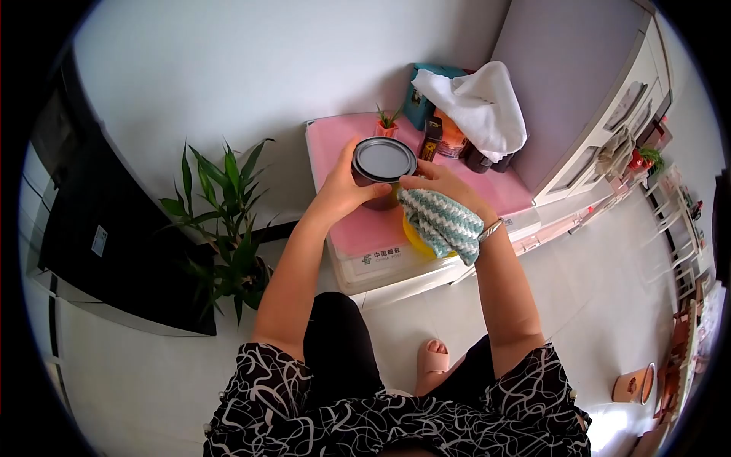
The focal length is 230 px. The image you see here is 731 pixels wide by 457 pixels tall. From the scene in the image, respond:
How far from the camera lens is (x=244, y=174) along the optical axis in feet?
1.427

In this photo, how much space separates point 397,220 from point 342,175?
11.7 cm

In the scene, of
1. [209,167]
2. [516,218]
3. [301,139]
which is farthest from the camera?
[301,139]

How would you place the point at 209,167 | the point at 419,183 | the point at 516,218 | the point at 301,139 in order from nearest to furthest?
the point at 419,183
the point at 209,167
the point at 516,218
the point at 301,139

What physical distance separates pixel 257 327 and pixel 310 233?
15.2 cm

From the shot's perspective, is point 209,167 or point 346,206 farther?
point 209,167

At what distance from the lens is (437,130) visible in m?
0.367

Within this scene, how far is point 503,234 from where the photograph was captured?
255 mm

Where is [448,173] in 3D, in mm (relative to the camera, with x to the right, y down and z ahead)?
(93, -71, 285)

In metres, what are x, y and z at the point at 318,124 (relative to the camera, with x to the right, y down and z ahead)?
(-0.130, -0.237, 0.478)

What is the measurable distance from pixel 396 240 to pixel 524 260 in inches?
37.71

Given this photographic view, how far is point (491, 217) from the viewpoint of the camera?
0.837ft

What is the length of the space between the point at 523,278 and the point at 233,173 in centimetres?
48.2

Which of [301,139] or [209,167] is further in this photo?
[301,139]

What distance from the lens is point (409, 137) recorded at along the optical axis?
0.495 metres

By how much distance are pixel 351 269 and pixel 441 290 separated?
1.932 ft

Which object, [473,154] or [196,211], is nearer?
[196,211]

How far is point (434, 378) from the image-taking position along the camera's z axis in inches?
23.65

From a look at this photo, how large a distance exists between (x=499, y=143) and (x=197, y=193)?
0.559 meters

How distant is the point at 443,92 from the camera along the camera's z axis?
369mm

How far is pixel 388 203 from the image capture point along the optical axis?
37.3 centimetres

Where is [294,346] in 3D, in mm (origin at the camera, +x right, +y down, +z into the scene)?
(-111, 159, 274)

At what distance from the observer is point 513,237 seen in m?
0.405
